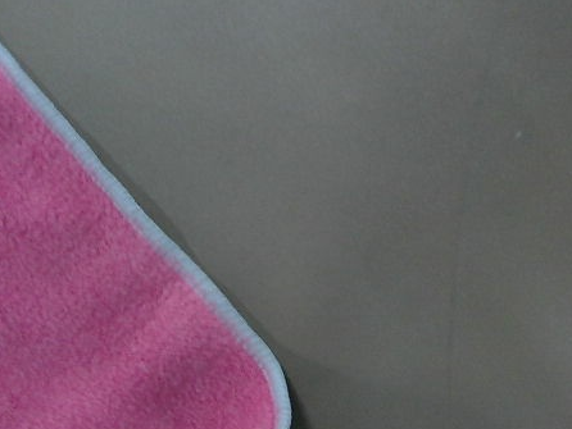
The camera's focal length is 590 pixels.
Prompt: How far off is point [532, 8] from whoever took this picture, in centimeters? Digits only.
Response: 18.6

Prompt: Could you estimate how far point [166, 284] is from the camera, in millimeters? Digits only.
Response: 203

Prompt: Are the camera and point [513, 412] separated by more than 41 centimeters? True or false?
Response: False.

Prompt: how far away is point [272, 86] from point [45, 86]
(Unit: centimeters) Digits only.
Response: 8.4

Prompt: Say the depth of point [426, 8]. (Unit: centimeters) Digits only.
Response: 19.0

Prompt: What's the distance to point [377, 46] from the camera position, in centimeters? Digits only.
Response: 19.3

